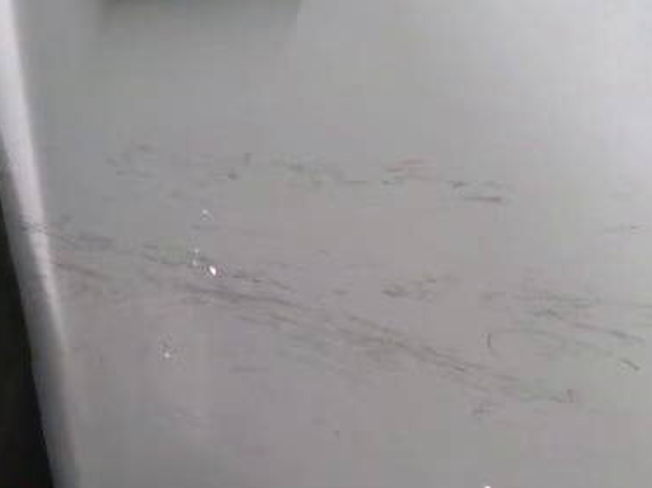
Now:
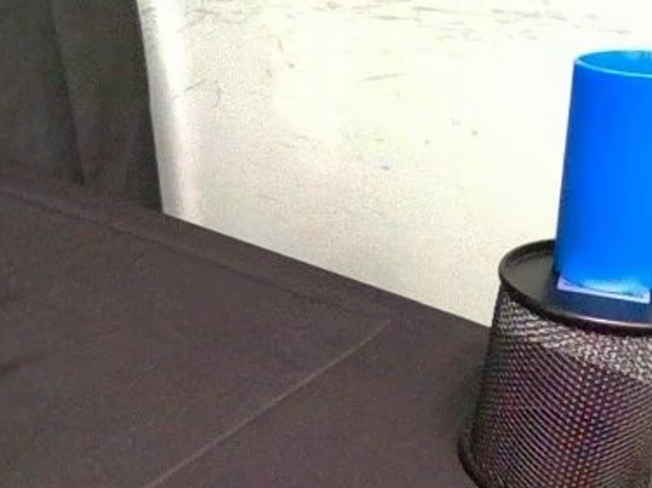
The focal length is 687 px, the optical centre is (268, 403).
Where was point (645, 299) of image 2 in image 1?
out of view
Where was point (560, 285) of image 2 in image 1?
out of view
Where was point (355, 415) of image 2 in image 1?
out of view
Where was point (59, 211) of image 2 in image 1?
out of view
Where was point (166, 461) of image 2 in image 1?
out of view
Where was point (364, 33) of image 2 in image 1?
[228, 329]
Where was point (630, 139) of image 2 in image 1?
out of view
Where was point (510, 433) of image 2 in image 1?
out of view
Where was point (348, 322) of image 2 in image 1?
out of view
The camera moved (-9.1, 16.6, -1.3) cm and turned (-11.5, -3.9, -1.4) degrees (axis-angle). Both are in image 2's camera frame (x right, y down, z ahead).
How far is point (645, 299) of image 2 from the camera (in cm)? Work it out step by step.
In image 1: out of view, so can't triangulate
Depth ≈ 27.1 cm
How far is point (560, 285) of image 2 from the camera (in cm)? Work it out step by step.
In image 1: out of view, so can't triangulate
Depth ≈ 28.0 cm
